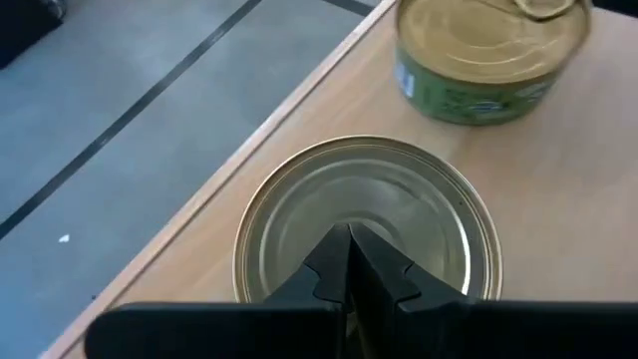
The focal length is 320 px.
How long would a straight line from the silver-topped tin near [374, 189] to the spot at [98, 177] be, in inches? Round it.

They're about 63 in apart.

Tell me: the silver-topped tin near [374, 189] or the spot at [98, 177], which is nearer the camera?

The silver-topped tin near [374, 189], by the look of it.

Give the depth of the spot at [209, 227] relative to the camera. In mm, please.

Somewhere near 166 mm.

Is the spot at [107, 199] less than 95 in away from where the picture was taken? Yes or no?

yes

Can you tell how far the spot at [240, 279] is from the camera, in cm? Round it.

Close to 12 cm.

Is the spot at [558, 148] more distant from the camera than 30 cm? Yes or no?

no

